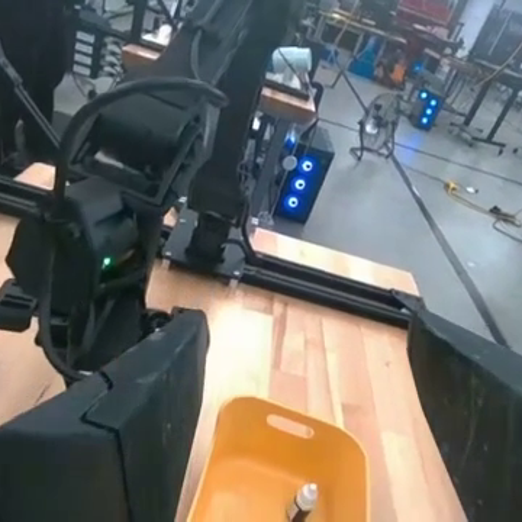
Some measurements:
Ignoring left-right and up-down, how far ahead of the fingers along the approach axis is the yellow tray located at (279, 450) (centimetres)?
28.2 cm.
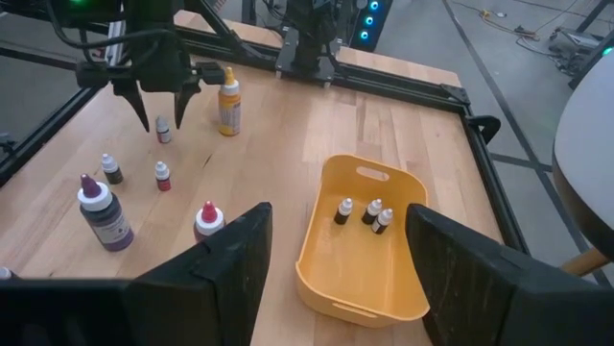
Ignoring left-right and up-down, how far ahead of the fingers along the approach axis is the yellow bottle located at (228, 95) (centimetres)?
38.8 cm.
